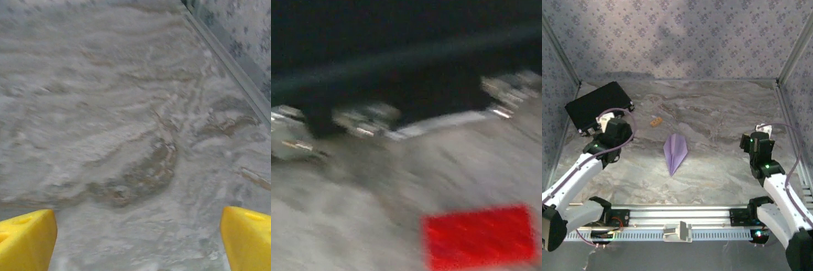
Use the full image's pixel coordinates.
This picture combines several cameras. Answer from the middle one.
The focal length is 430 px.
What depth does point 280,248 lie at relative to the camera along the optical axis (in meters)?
0.278

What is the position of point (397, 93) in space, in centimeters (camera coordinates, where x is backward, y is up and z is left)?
(-26.9, 2.4, 0.5)

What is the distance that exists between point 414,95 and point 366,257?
103mm

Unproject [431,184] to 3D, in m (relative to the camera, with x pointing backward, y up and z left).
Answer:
(-0.285, -0.032, -0.016)

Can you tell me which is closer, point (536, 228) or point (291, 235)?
point (536, 228)

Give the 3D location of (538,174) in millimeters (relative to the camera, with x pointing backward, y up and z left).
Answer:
(-277, -25, -87)

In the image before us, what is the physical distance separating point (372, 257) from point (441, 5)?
15.7 centimetres

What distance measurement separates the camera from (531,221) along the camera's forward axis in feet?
0.790

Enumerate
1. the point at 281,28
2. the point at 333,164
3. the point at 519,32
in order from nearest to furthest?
the point at 519,32
the point at 281,28
the point at 333,164

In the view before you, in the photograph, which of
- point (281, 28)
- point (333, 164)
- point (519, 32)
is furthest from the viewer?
point (333, 164)

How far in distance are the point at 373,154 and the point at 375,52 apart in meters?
0.078

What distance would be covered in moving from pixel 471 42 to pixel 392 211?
115 mm

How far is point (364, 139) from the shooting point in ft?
1.019

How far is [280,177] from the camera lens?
305mm

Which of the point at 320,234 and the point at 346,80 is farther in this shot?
the point at 320,234

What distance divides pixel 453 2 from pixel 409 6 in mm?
26

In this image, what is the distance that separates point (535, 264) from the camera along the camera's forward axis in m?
0.246

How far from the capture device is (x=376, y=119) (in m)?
0.280

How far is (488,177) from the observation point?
0.923 ft

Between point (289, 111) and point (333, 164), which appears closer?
point (289, 111)

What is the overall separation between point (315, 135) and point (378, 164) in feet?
0.145

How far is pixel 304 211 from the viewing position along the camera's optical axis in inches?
11.38

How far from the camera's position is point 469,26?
253 mm
